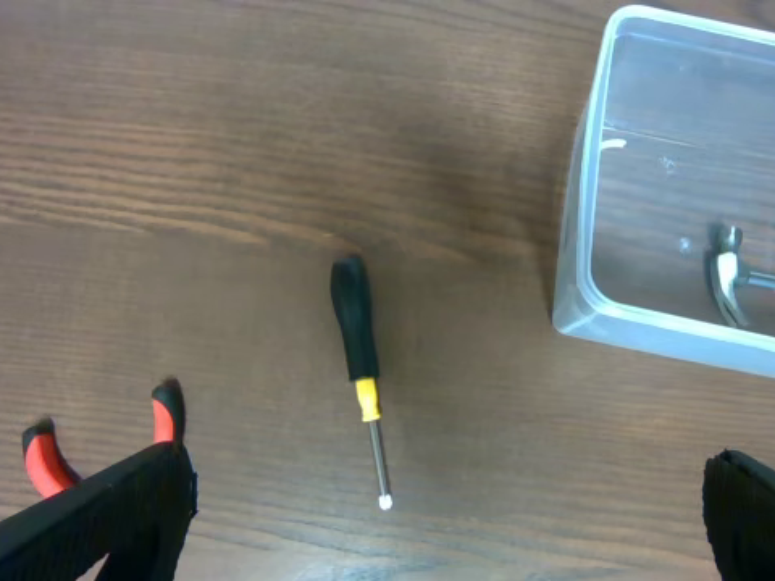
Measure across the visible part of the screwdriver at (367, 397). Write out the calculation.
True span ≈ 15.1 cm
Edge pixels: (345, 258), (386, 508)
Apparent span = √((386 - 345)² + (508 - 258)²) = 253 px
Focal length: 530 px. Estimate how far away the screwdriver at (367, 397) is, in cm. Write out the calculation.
Distance from the camera = focal length × true span / apparent span = 530 × 15.1 / 253 = 31.6 cm
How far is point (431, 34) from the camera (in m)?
0.40
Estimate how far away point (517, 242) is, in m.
0.35
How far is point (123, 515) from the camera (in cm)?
7.7
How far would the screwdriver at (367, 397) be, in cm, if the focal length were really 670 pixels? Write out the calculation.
Distance from the camera = focal length × true span / apparent span = 670 × 15.1 / 253 = 40.0 cm
